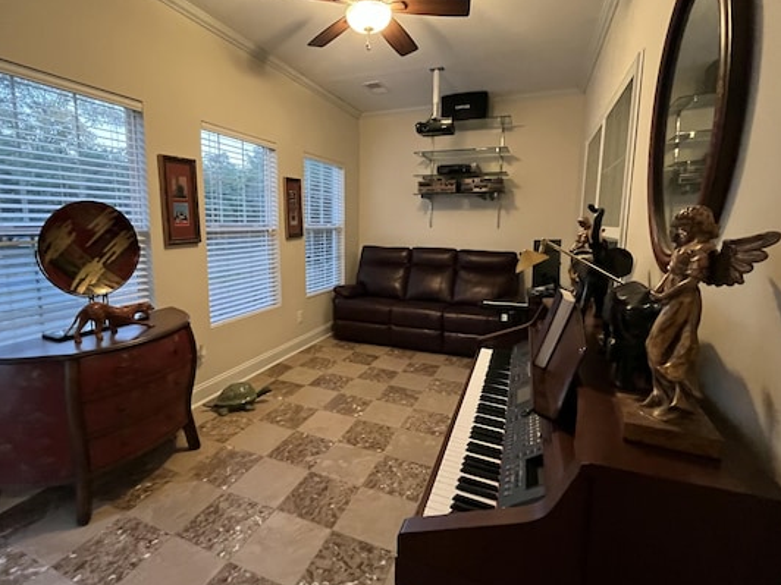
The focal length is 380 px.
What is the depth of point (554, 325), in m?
1.195
